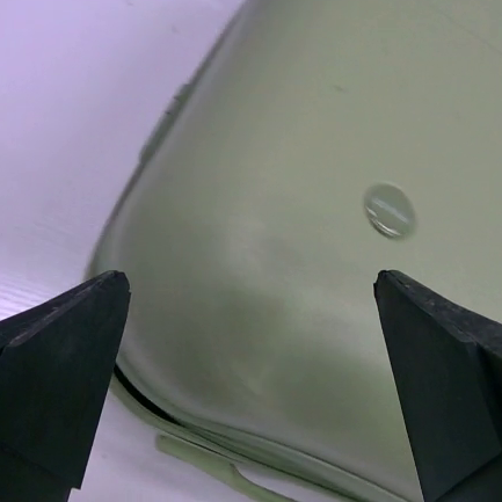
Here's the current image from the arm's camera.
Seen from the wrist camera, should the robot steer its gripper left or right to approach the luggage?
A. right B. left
A. right
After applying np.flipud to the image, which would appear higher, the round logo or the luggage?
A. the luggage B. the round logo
B. the round logo
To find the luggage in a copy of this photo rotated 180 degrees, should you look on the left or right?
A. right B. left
B. left
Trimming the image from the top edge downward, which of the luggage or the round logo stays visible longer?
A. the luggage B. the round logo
B. the round logo
